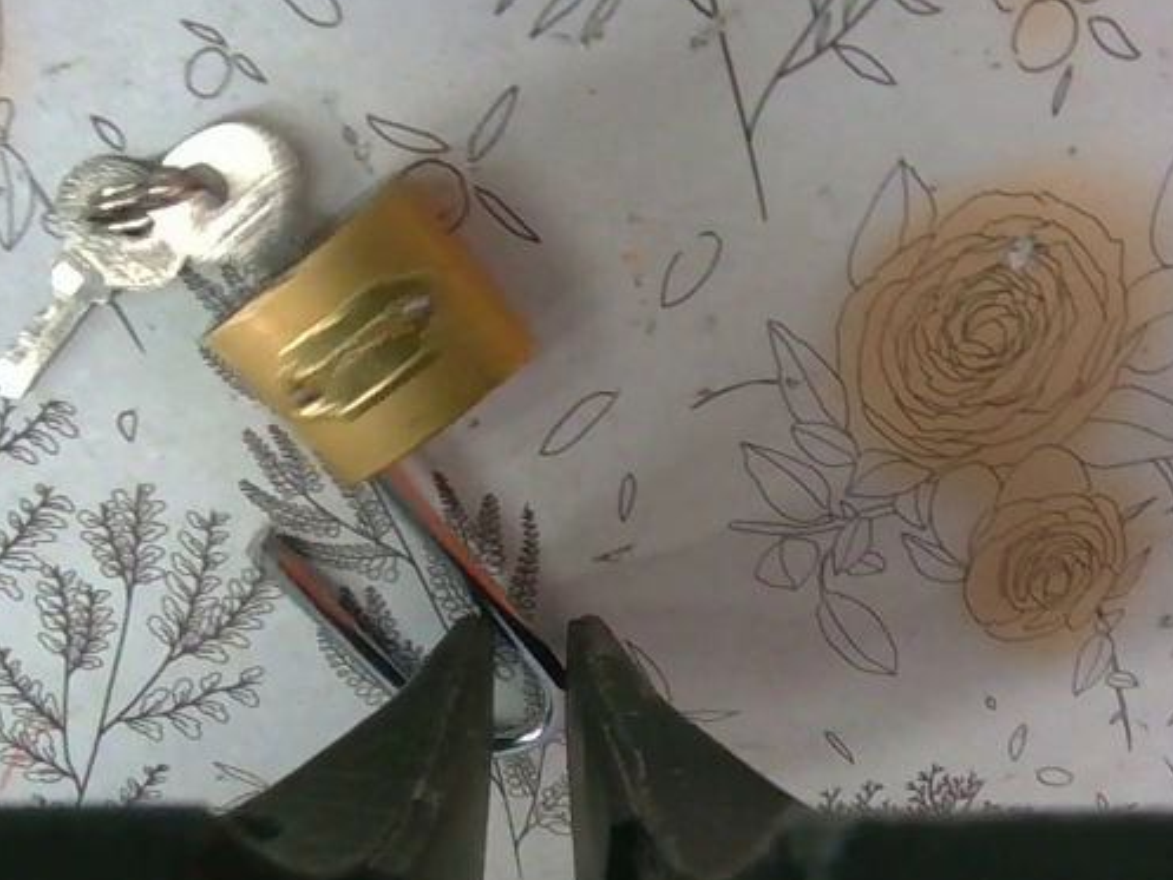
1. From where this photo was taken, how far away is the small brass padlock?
115 mm
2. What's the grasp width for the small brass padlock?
28 mm
